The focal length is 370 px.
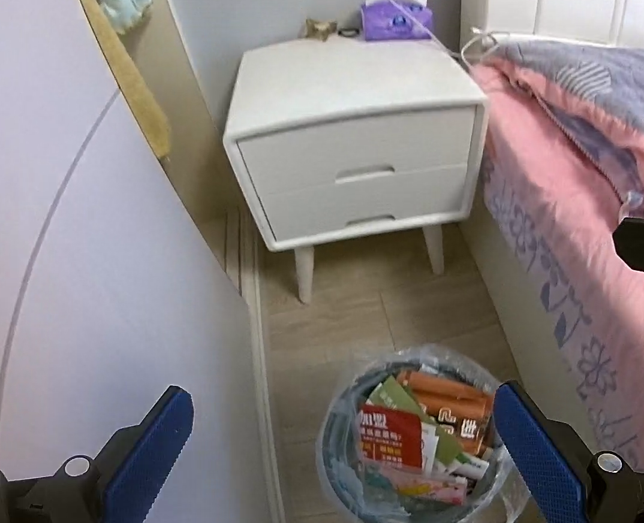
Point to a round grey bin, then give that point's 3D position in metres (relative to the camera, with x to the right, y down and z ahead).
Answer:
(334, 437), at (0.015, 0.233, 0.453)

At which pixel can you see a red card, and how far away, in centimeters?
(387, 431), 44.2 centimeters

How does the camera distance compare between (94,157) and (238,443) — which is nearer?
(94,157)

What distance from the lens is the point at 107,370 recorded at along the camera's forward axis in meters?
0.28

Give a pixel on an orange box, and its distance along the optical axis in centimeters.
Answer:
[457, 404], 43.8 centimeters

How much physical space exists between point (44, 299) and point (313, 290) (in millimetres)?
758

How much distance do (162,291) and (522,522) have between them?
796mm

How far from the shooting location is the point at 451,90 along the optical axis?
482 mm

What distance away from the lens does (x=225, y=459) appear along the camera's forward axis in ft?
1.53

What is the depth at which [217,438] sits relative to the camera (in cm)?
46.8

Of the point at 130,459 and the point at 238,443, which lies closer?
the point at 130,459

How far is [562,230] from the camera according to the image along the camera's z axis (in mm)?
419

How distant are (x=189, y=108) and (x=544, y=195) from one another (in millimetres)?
722

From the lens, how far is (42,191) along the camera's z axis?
0.768 ft

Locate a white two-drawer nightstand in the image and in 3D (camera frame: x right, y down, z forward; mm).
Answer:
(351, 135), at (41, -184, 513)

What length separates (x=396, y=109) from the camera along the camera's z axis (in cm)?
47.7

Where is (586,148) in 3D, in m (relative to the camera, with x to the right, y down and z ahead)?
(0.393, -0.178, 0.434)

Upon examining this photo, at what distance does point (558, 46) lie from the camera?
1.516 feet

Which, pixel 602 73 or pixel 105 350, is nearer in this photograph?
pixel 105 350

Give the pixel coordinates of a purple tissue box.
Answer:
(397, 21)

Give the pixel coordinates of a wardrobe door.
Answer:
(15, 194)

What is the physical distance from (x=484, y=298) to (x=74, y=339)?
34.22 inches

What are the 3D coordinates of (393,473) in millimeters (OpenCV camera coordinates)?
(91, 279, 423)
